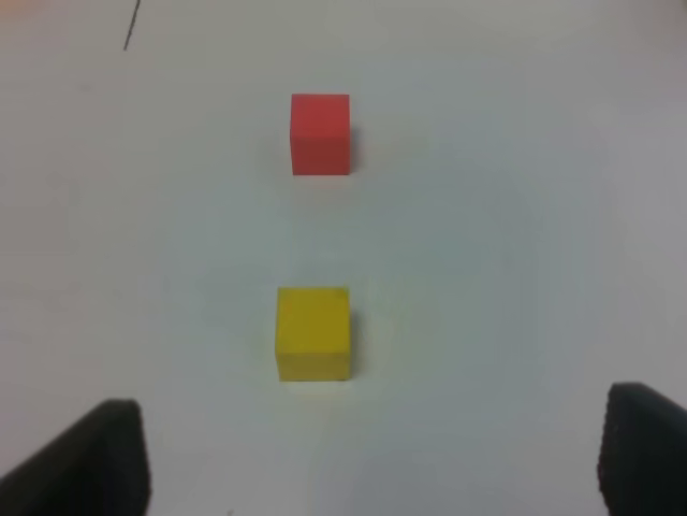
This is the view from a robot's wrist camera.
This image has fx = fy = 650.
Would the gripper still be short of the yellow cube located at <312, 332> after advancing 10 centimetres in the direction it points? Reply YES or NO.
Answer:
YES
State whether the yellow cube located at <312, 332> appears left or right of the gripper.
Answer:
Left
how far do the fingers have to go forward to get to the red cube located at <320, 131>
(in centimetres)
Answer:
33.2 centimetres
